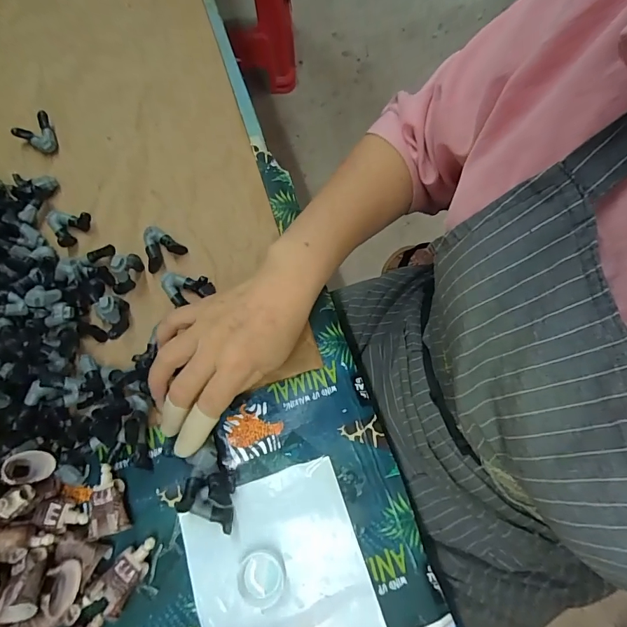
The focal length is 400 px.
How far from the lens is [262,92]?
1291 millimetres

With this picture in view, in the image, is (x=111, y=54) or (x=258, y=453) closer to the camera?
(x=258, y=453)

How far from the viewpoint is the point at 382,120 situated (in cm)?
35.3

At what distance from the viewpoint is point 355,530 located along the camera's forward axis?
0.298 m

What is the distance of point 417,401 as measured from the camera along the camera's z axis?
374 millimetres

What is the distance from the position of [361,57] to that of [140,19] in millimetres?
1146

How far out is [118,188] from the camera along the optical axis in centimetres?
38.3

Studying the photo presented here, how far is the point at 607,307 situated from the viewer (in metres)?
0.189

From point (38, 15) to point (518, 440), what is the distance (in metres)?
0.633

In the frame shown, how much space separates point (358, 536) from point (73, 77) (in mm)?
525

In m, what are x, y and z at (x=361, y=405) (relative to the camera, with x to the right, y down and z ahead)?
(0.038, 0.074, 0.327)

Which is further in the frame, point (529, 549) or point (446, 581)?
point (446, 581)

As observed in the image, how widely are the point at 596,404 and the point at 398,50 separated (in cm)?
158.8

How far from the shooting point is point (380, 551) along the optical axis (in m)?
0.298

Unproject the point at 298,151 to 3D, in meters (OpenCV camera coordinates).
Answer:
(-0.049, -0.518, 1.241)

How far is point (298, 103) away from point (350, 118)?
193mm

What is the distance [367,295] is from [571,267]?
293 mm

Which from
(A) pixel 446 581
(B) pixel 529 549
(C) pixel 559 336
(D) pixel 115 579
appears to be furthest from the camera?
(A) pixel 446 581

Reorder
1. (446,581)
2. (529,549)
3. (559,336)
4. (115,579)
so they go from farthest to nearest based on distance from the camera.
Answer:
(446,581)
(529,549)
(115,579)
(559,336)

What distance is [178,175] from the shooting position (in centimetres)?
38.1

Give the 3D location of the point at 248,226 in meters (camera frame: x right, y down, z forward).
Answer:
(-0.062, -0.082, 0.367)

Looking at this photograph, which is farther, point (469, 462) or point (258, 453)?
point (469, 462)

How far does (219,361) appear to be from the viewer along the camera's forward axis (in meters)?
0.282
